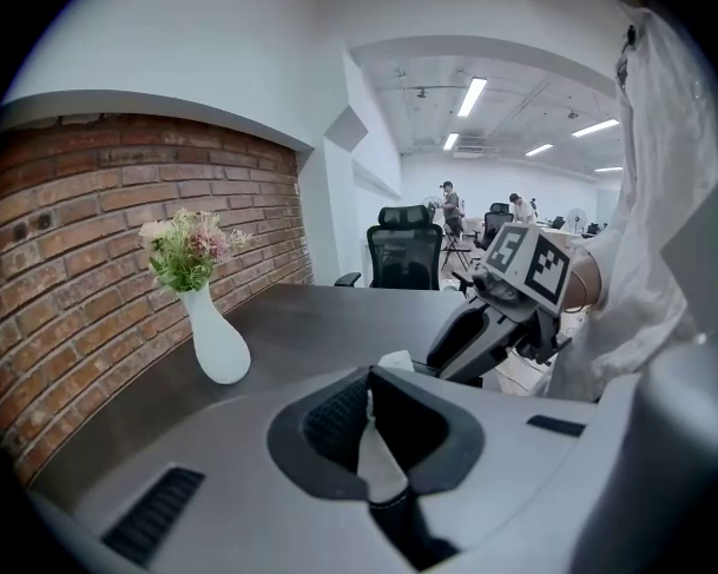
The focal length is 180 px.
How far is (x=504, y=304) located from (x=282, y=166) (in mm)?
1069

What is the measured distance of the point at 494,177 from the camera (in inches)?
137.28

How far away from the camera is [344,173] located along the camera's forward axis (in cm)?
104.1

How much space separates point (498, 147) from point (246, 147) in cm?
583.2

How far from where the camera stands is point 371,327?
0.455 m

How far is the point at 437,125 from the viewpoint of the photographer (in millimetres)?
2967

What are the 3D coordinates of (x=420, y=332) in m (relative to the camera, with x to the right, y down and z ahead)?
(0.149, 0.113, 0.413)

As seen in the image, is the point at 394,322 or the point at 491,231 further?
the point at 491,231

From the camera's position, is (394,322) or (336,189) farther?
(336,189)

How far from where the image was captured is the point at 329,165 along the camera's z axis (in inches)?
34.43

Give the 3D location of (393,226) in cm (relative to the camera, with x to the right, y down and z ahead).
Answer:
(24.0, -42.6, 119.7)

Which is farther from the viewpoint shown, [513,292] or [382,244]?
[382,244]

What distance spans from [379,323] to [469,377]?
0.316 m

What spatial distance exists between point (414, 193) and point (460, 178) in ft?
4.295

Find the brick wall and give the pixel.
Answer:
(72, 265)

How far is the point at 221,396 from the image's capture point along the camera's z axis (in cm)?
26.7

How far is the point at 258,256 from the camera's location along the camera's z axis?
726 mm

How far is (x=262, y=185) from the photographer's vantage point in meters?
0.692
